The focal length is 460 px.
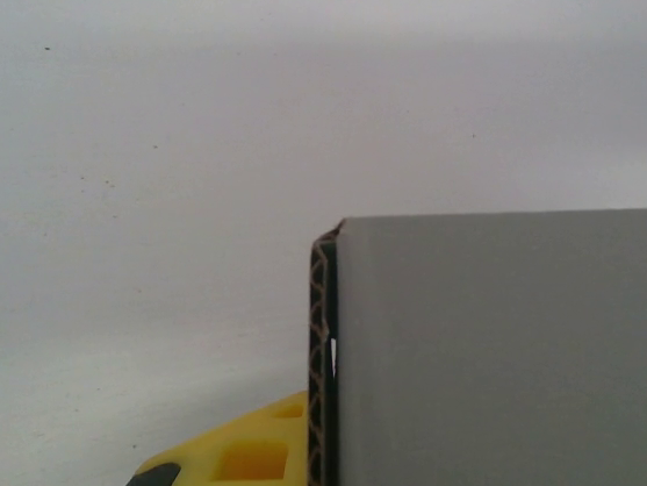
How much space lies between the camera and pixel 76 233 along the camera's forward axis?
189mm

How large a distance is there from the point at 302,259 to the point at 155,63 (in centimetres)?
12.1

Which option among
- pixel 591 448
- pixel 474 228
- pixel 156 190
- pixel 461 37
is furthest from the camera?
pixel 461 37

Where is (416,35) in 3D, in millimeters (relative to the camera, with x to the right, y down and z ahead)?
(58, -130, 286)

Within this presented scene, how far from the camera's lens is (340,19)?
0.883ft

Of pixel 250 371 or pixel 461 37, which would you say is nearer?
pixel 250 371

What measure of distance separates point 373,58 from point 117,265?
0.601 feet

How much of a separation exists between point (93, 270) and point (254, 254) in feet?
0.225

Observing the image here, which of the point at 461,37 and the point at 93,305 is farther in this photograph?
the point at 461,37

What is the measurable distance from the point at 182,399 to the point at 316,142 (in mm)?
140

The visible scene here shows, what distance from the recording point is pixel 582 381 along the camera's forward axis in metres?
0.060

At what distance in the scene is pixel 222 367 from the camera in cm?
19.4

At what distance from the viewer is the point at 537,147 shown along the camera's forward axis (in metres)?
0.293

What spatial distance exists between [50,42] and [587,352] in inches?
9.59

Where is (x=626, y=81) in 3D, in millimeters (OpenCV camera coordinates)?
(230, -122, 344)

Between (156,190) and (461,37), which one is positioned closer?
(156,190)

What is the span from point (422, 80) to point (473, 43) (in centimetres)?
5.7

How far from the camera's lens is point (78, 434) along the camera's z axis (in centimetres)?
17.0

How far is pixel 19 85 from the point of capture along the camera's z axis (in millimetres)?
198

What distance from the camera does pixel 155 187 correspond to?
206 millimetres

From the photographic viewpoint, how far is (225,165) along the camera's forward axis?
0.220 metres

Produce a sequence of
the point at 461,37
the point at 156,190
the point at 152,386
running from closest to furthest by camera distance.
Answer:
the point at 152,386 < the point at 156,190 < the point at 461,37

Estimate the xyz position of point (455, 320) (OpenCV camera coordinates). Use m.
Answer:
(0.019, 0.011, 0.066)
